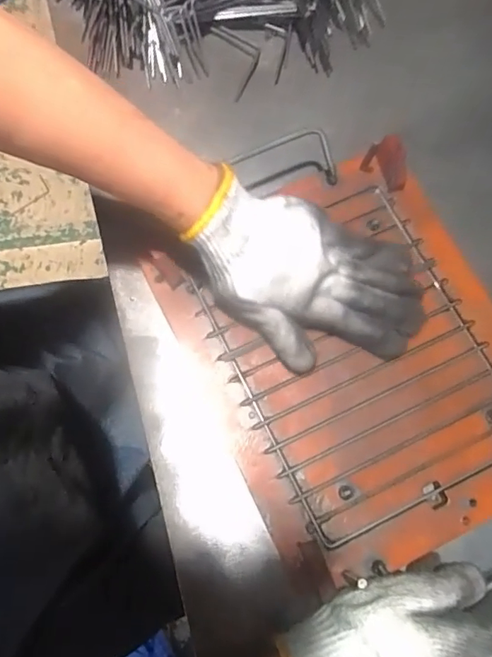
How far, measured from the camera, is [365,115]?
48.1cm

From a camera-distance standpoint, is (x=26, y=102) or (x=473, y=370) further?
(x=473, y=370)

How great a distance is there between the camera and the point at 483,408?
398 mm

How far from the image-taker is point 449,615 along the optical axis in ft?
1.012

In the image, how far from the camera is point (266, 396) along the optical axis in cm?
38.9

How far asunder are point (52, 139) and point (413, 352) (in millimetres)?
299

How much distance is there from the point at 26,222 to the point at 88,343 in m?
0.777

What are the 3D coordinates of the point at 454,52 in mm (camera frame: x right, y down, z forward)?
(197, -262, 515)

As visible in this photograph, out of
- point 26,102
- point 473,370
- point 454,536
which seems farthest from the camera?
point 473,370

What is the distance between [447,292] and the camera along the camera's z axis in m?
0.429

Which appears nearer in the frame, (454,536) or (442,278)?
(454,536)

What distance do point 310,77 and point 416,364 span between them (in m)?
0.293

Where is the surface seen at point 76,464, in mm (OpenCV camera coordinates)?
(-135, 109, 386)

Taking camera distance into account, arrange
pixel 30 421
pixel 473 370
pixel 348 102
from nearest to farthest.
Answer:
1. pixel 30 421
2. pixel 473 370
3. pixel 348 102

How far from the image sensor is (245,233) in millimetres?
360

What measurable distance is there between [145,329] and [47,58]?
0.203 meters

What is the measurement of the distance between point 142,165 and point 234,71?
236 millimetres

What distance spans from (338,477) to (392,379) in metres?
0.088

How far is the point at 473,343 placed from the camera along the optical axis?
0.416m

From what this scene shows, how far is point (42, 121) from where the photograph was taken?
0.279m

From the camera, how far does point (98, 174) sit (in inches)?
12.29

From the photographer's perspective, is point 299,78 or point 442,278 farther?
point 299,78

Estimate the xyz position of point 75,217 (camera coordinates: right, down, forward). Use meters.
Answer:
(-0.414, -0.268, 1.213)
